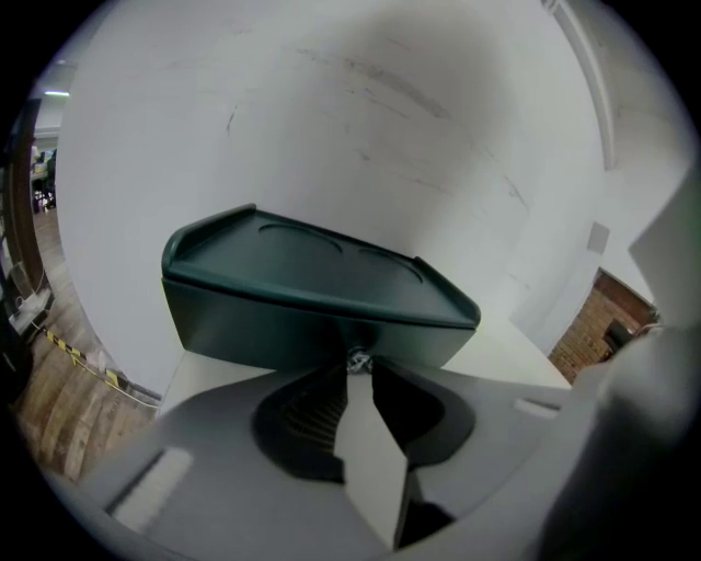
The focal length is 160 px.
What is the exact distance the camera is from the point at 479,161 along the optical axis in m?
0.19

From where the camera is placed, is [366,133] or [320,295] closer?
[320,295]

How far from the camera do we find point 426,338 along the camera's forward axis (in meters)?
0.12

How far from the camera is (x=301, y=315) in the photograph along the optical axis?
9.3 cm

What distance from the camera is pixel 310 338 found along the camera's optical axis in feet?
0.34

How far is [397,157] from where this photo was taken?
17.5cm

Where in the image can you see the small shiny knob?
(357, 357)

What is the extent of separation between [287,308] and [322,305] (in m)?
0.02

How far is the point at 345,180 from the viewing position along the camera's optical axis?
0.18m

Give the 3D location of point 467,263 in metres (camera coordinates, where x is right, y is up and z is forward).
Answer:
(0.225, 0.031, 0.287)

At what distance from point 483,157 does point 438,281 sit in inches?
8.99

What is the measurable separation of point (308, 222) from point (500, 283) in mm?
474

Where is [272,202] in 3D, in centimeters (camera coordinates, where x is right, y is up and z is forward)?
(-9.5, 9.1, 17.3)

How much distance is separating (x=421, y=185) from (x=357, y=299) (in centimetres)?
19.2

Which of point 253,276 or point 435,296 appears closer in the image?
point 253,276

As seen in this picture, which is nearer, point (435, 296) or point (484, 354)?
point (435, 296)

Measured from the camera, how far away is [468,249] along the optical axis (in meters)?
0.27

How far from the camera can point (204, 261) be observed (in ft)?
0.28
